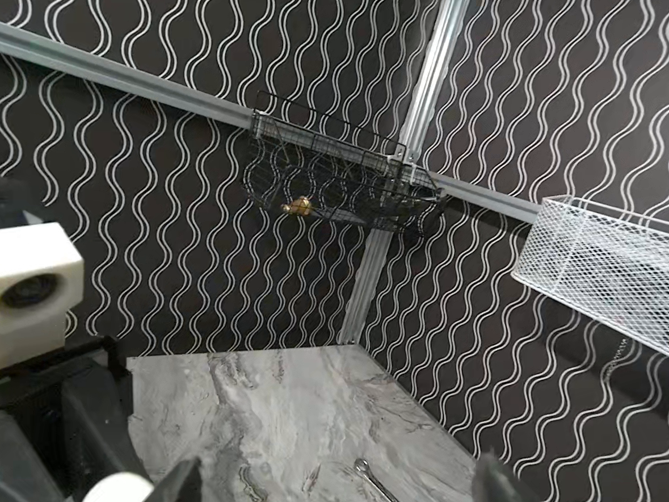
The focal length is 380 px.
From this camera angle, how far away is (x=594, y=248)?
437 mm

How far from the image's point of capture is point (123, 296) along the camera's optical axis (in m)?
0.64

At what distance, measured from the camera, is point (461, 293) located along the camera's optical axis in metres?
0.73

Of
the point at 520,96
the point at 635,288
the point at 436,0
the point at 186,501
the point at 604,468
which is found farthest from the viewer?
the point at 436,0

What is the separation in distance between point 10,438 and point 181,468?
0.374 ft

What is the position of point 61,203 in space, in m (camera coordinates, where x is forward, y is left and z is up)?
(0.546, 0.386, 0.063)

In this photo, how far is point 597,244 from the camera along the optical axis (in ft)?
1.43

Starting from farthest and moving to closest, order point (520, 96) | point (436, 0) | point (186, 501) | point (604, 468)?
point (436, 0), point (520, 96), point (604, 468), point (186, 501)

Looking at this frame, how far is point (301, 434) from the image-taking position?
0.56 meters

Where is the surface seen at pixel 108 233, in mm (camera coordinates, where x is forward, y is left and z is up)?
(593, 348, 24)

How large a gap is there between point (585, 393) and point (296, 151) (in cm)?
59.7

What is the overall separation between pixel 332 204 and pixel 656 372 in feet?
1.92

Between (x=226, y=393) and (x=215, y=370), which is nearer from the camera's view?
(x=226, y=393)

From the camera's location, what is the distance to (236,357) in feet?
2.29

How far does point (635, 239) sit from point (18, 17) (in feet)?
2.44

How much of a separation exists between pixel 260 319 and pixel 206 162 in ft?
1.07

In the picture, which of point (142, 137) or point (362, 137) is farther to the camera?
point (362, 137)

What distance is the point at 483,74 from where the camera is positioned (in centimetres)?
74.0

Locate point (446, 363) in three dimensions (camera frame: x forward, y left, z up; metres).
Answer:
(0.741, -0.221, -0.209)

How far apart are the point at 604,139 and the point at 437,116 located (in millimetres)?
329

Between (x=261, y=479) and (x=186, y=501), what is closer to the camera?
(x=186, y=501)

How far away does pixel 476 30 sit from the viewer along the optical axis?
76.2 centimetres

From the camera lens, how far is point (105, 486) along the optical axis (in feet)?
0.46
